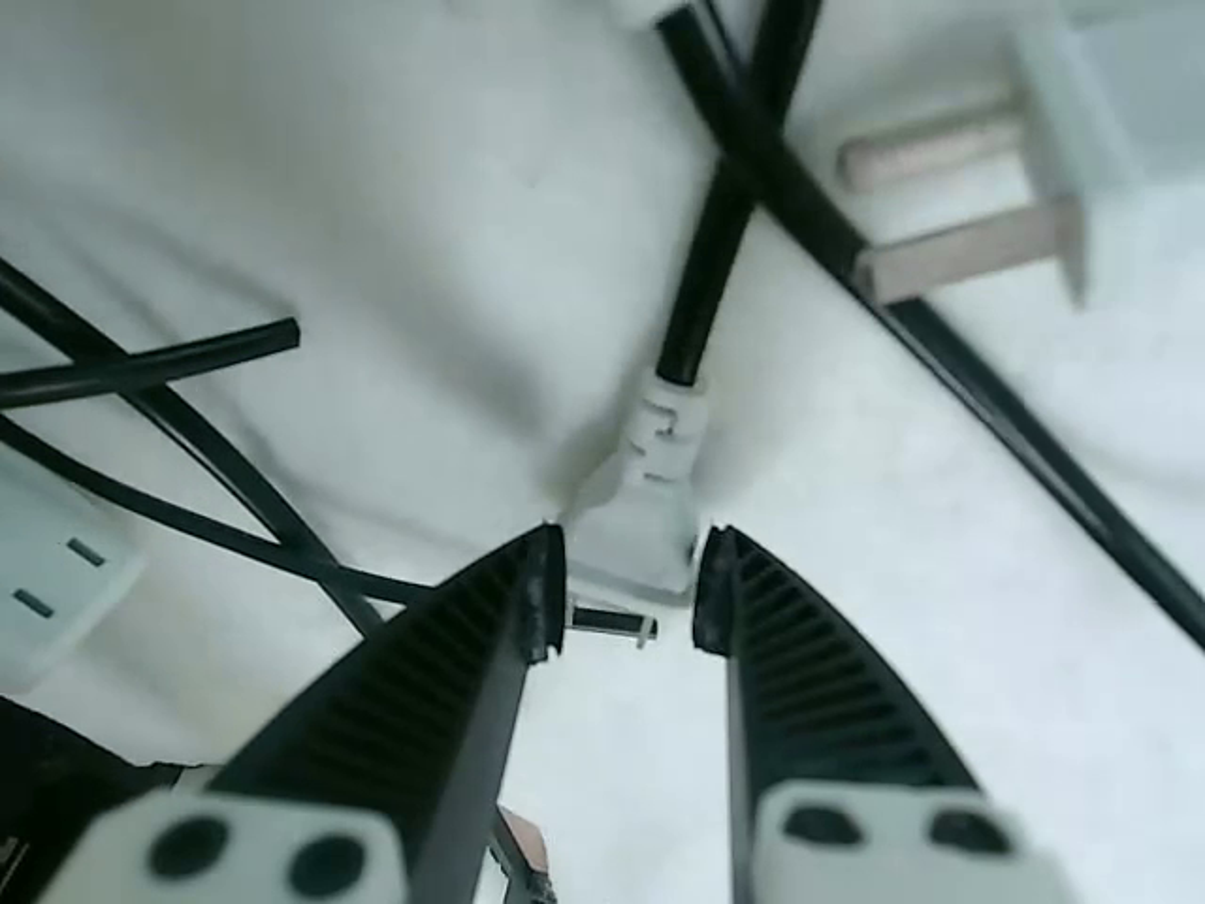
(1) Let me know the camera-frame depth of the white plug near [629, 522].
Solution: Roughly 4.9 inches from the viewpoint.
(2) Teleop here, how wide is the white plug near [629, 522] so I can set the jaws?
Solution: Approximately 0.7 inches.
